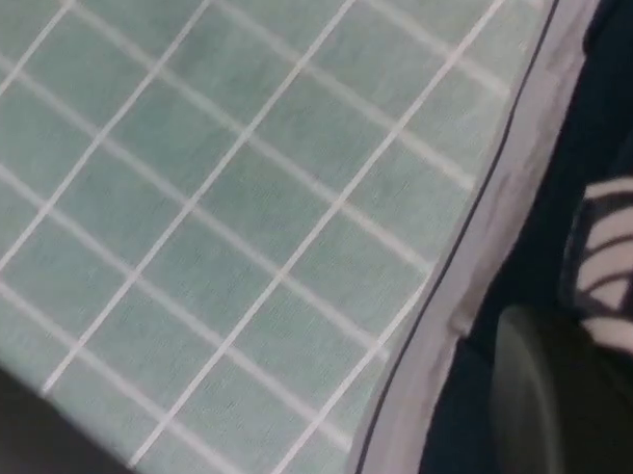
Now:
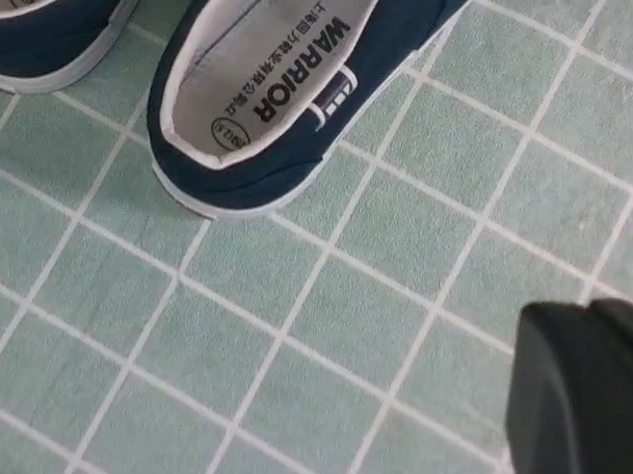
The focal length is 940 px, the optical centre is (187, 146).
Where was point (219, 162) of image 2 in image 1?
hidden
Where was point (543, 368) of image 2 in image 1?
on the gripper
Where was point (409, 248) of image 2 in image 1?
out of view
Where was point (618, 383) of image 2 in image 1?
on the gripper
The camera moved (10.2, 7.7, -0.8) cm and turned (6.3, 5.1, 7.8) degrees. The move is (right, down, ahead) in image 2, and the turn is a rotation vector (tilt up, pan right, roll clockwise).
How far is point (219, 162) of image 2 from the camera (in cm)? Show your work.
In image 1: hidden, so can't triangulate
Depth ≈ 31.8 cm
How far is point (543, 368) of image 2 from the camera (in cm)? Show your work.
In image 1: it moves with the camera, so can't triangulate
Depth ≈ 10.3 cm
